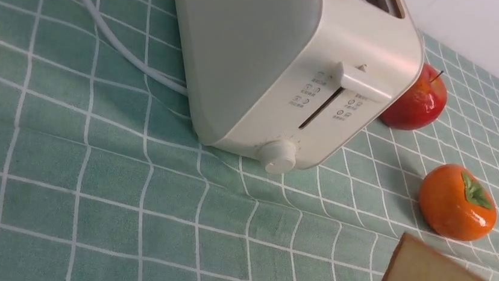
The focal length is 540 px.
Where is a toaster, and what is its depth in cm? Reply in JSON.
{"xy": [304, 48], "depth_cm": 35.2}
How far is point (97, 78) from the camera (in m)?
0.418
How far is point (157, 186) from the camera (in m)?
0.405
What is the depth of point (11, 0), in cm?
39.8
